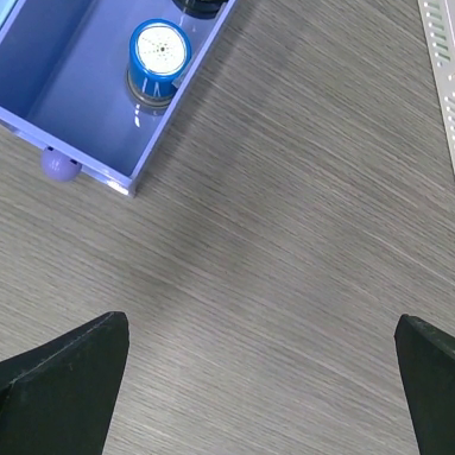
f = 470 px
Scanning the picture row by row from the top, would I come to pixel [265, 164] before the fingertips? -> yes
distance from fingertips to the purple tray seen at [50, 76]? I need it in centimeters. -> 20.2 centimetres
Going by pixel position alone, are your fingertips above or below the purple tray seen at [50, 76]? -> below
